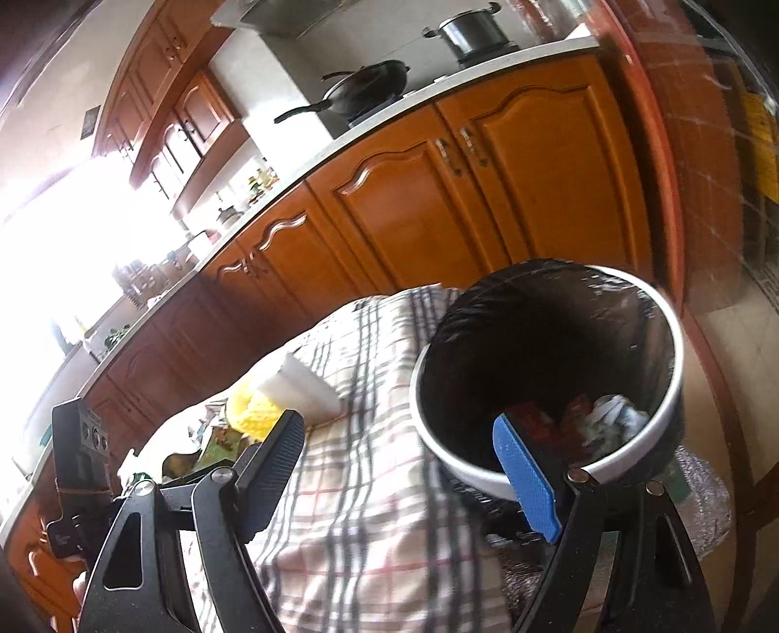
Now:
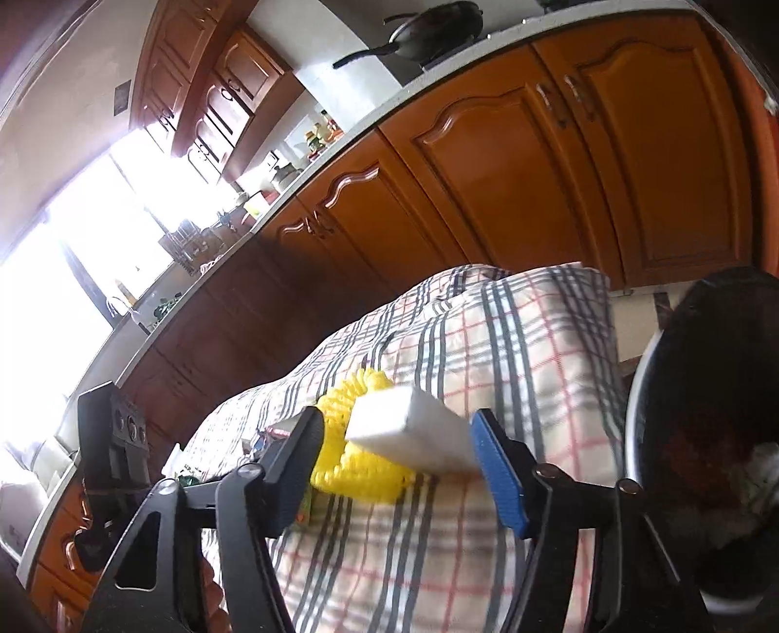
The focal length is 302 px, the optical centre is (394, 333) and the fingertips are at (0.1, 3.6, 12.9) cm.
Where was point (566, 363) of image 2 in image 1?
[399, 345]
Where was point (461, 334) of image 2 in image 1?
[342, 339]
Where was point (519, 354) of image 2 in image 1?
[374, 346]
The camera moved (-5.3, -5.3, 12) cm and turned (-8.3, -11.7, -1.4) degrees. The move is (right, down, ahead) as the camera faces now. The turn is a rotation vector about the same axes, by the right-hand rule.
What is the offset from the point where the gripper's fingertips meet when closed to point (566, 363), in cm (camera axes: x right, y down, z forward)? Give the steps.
In image 1: (399, 345)
Lens distortion: too large to triangulate
Depth ≈ 18.9 cm
Right of the camera ≈ 12.3 cm
Down from the camera ≈ 2.1 cm
Offset = (right, down, depth) - fingertips = (12.3, 2.1, 18.9) - (0.1, 3.6, 12.9) = (12.2, -1.5, 6.0) cm
Between the fingers? no
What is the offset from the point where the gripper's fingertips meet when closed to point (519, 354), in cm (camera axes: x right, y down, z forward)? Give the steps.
In image 1: (374, 346)
Lens distortion: too large to triangulate
Depth ≈ 22.9 cm
Right of the camera ≈ 10.1 cm
Down from the camera ≈ 1.7 cm
Offset = (right, down, depth) - fingertips = (10.1, 1.7, 22.9) - (0.1, 3.6, 12.9) = (10.0, -1.9, 10.0) cm
Between the fingers? no
